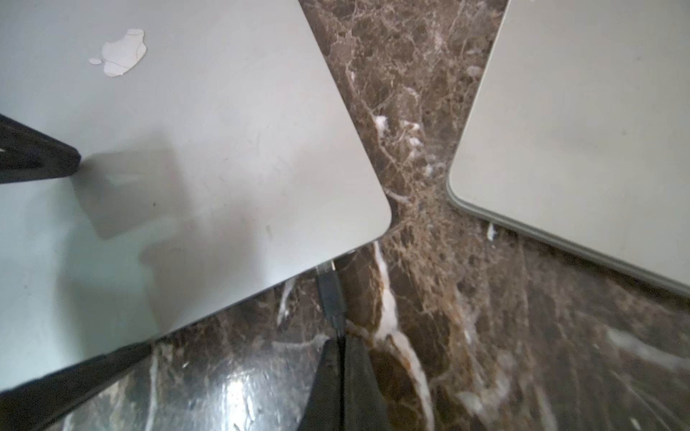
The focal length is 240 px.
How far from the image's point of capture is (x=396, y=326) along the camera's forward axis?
0.324 feet

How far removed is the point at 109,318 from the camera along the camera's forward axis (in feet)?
0.343

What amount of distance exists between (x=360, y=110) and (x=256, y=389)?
129mm

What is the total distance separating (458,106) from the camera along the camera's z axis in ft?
0.387

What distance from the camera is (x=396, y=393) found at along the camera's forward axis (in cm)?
9.3

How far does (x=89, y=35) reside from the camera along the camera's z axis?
0.151 metres

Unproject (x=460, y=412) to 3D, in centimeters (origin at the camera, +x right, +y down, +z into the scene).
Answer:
(4.3, 6.8, 8.9)

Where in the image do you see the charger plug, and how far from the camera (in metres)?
[331, 295], 0.102 metres

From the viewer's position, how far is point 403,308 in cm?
10.0

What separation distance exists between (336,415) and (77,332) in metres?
0.122

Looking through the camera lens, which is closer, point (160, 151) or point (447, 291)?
point (447, 291)

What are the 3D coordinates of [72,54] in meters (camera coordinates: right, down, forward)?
(-0.168, -0.092, 0.149)

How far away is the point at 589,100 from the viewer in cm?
9.6

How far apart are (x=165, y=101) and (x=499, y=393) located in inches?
7.73

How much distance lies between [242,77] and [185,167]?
0.051 metres

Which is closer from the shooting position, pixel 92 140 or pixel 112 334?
pixel 112 334

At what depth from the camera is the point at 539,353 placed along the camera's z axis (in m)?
0.090

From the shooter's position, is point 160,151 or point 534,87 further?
point 160,151
